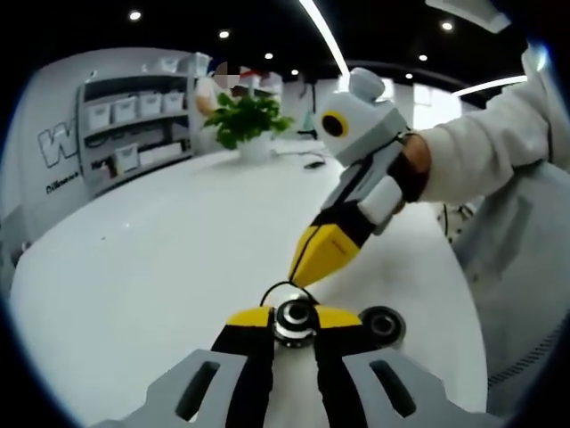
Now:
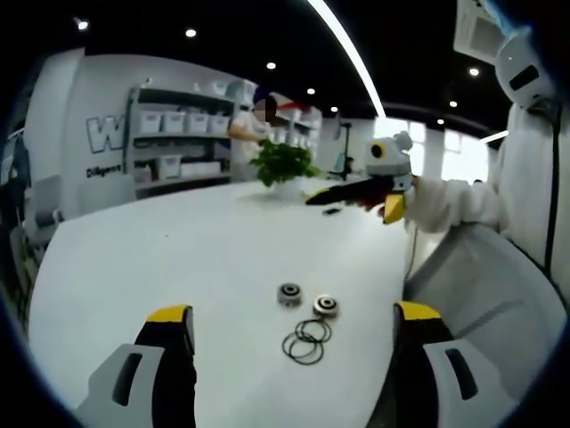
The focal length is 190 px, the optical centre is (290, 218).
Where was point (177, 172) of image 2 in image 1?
[136, 162]
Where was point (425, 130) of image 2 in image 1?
[392, 85]
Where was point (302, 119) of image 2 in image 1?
[261, 84]
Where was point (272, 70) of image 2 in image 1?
[225, 39]
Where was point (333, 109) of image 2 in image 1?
[294, 72]
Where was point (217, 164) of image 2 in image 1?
[177, 145]
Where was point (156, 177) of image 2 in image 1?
[115, 174]
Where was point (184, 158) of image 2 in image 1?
[142, 146]
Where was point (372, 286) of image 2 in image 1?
[421, 262]
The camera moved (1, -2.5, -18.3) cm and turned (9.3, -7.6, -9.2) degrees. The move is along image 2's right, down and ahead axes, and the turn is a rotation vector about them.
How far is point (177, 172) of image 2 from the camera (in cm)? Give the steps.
Match in image 1: (136, 162)
Lens distortion: too large to triangulate
Estimated depth ≈ 206.4 cm
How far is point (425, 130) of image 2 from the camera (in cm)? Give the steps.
Match in image 1: (392, 85)
Lens distortion: too large to triangulate
Estimated depth ≈ 378.5 cm
